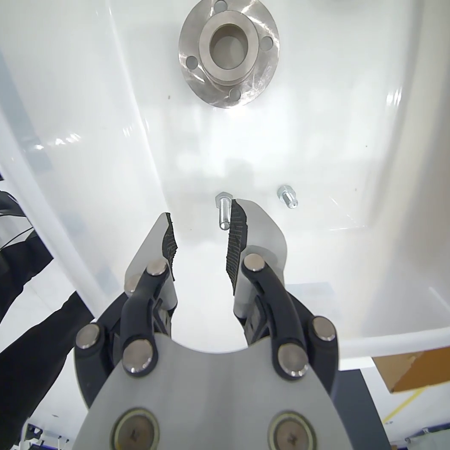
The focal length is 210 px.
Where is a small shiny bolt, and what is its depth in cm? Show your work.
Location: (285, 193)
Endpoints: (279, 187), (297, 205)
Size in pixels = sqrt((297 - 279)^2 + (205 - 187)^2) = 25 px
Real size ≈ 2.0 cm
Depth = focal length * real size / size in pixels = 210 * 2.0 / 25 = 16.8 cm
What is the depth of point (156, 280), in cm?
8.3
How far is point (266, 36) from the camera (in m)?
0.105
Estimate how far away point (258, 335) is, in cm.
7.3
